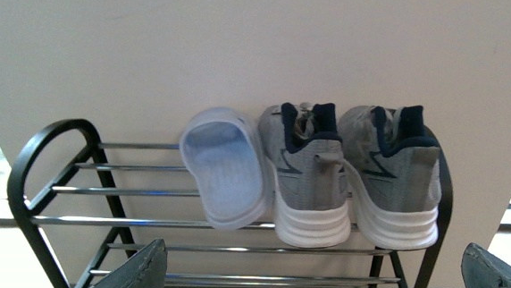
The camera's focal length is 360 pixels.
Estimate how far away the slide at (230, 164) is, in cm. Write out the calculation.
Real span ~ 8.8 cm
Endpoints: (194, 180), (262, 152)
Span in the image = sqrt((262 - 194)**2 + (180 - 152)**2) = 74 px
Depth = focal length * real span / span in the image = 360 * 8.8 / 74 = 42.8 cm
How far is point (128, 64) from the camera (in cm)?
50.8
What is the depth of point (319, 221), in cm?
33.7
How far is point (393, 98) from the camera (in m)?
0.537
